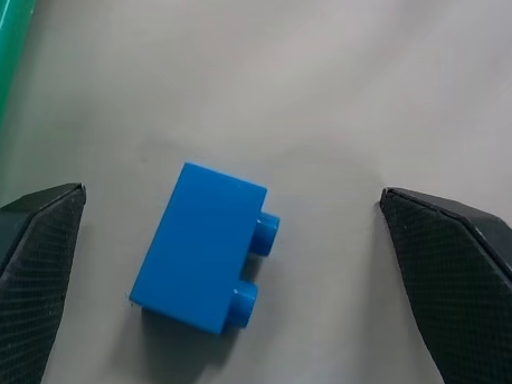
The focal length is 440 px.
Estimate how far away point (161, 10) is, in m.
0.130
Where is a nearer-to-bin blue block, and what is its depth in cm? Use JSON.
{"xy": [197, 250], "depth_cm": 8.7}
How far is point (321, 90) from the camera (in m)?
0.115
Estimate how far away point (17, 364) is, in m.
0.065
